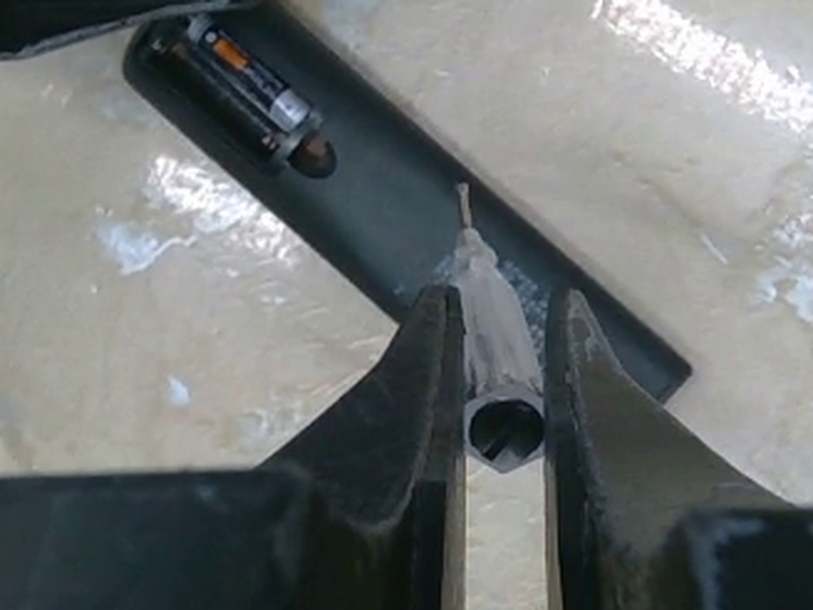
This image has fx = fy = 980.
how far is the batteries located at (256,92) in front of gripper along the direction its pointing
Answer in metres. 0.113 meters.
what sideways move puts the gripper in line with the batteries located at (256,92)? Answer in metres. Left: 0.071 meters.
